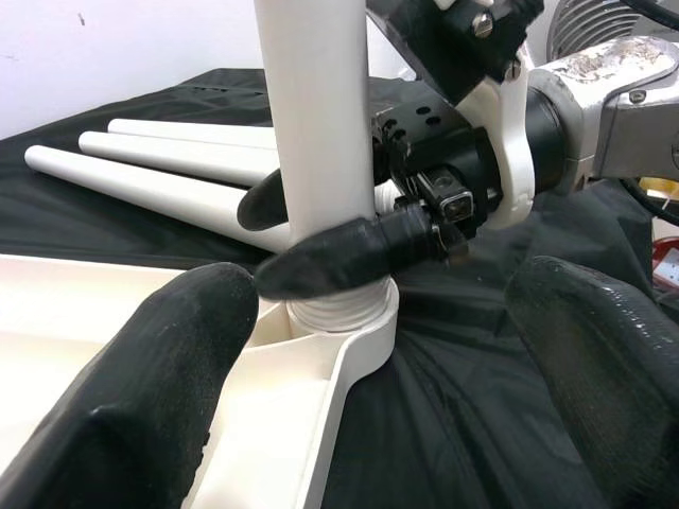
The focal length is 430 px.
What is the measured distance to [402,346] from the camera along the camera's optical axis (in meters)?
0.225

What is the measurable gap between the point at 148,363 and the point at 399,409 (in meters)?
0.155

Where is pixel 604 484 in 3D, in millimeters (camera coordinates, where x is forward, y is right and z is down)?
(69, 41, 37)

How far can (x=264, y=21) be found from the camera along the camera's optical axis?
0.148 metres

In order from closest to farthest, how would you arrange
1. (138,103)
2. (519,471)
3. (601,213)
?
(519,471) < (601,213) < (138,103)

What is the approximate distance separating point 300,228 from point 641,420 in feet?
0.478

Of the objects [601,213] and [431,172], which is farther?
[601,213]

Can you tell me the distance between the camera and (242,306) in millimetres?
92

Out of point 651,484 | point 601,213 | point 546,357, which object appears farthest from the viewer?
point 601,213

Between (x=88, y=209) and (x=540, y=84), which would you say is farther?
(x=88, y=209)

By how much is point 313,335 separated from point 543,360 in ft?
0.415

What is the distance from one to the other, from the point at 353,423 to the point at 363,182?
0.105m

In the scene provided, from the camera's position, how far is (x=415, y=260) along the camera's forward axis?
0.174 m

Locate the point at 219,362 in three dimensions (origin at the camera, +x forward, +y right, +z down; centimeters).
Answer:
(8.1, -2.4, 2.1)

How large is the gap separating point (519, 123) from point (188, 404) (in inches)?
5.96

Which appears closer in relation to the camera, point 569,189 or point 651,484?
point 651,484

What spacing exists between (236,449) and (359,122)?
141mm

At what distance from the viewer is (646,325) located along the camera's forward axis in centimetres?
6.6

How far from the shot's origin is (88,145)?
473mm

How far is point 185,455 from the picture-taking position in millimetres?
67

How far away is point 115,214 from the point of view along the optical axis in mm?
375

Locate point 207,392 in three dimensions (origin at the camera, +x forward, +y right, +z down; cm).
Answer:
(7.5, -2.5, 2.5)

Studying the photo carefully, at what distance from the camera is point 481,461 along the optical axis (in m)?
0.174
